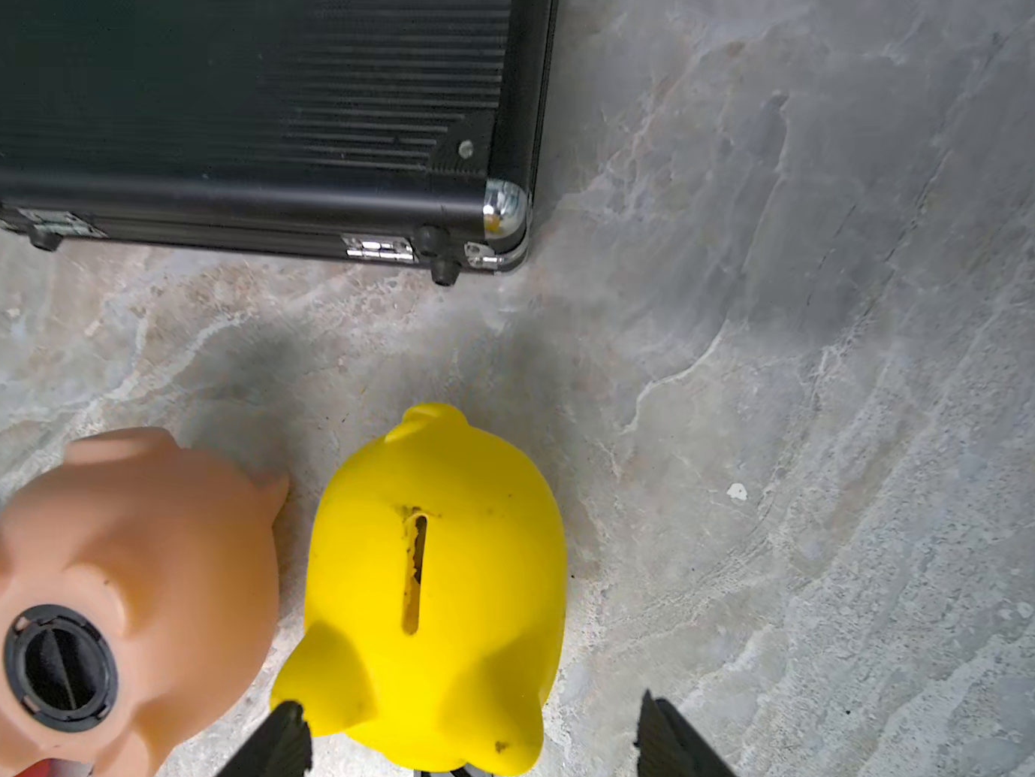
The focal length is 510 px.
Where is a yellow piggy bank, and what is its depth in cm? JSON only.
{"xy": [420, 666], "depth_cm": 14.9}
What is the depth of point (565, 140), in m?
0.26
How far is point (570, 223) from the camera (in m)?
0.25
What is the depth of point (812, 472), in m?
0.23
